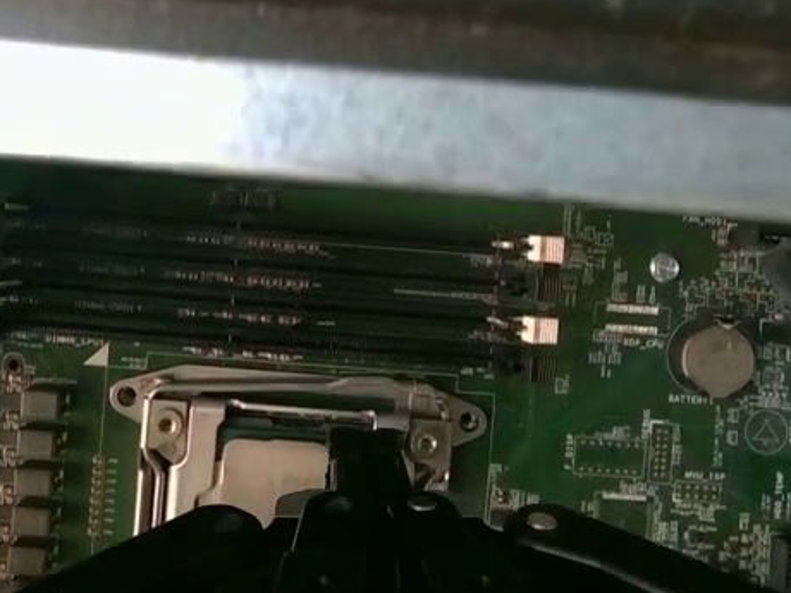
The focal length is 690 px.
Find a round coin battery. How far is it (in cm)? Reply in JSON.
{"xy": [717, 358], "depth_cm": 18.4}
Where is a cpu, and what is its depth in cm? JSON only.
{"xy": [265, 473], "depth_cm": 17.9}
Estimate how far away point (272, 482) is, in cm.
17.9
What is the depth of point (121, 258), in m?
0.187
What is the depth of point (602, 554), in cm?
10.0
